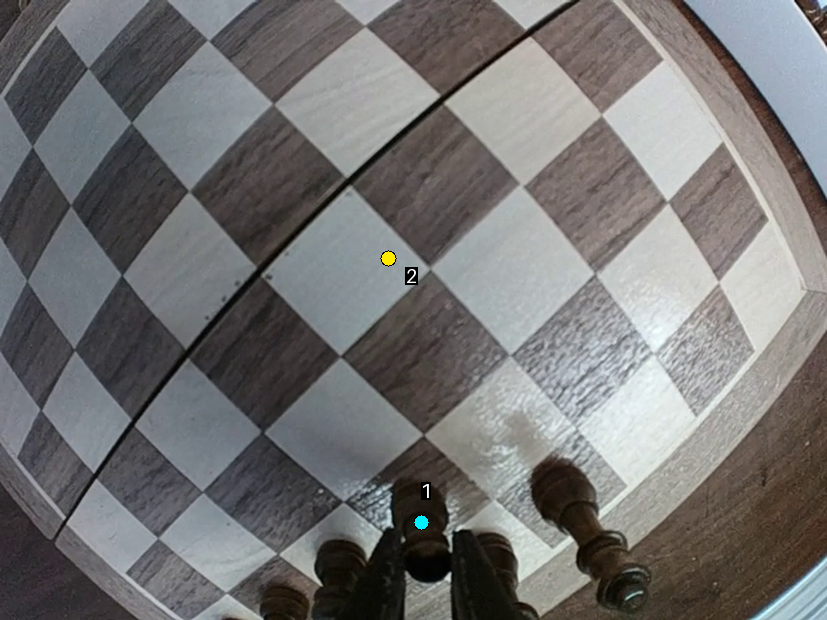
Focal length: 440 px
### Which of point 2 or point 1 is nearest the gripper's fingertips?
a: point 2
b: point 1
b

